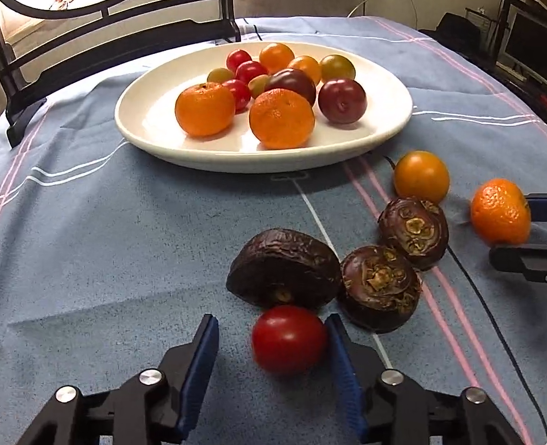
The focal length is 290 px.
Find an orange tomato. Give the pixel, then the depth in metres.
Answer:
[421,176], 0.156 metres

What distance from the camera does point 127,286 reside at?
0.451ft

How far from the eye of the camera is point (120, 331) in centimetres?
12.1

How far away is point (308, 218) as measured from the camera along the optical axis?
16.9cm

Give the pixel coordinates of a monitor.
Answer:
(544, 53)

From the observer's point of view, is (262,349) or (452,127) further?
(452,127)

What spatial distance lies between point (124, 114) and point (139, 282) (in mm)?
145

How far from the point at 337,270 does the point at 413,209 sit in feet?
0.218

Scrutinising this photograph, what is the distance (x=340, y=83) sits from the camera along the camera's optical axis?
199mm

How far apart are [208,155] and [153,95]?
0.506 feet

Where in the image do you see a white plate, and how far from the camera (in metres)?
(161,129), 0.217 metres

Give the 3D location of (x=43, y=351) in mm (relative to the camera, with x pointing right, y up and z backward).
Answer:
(-124, -65, -108)

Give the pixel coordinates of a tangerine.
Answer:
(500, 217)

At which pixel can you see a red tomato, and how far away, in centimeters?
[289,340], 9.9 centimeters

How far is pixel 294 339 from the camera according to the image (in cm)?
9.9

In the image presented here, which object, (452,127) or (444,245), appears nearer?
(444,245)

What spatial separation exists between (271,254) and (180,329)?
0.195 feet

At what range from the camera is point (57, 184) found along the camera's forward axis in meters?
0.195

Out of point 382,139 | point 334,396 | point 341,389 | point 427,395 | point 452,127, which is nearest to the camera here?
point 427,395

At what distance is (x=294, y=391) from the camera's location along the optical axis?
0.106 meters

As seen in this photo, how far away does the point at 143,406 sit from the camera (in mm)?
58

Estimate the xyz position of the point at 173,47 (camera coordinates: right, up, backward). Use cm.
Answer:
(-14.2, 25.8, -35.0)
